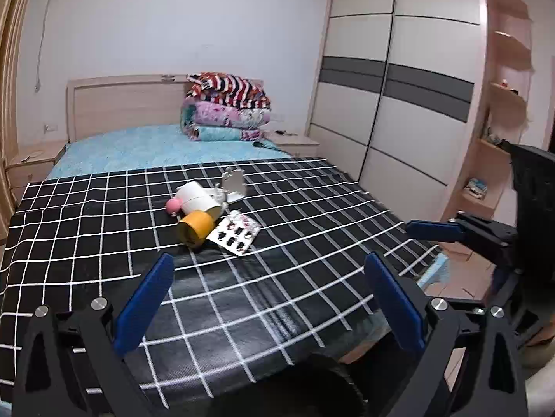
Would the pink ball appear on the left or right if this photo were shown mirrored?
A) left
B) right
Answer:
B
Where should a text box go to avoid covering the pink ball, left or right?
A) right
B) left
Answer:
A
